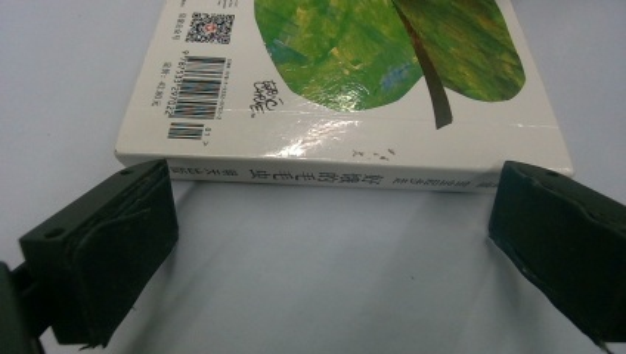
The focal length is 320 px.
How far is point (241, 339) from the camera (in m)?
0.084
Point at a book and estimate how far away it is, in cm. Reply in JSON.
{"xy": [377, 93], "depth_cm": 8.9}
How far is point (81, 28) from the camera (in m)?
0.124
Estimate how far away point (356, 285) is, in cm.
9.1
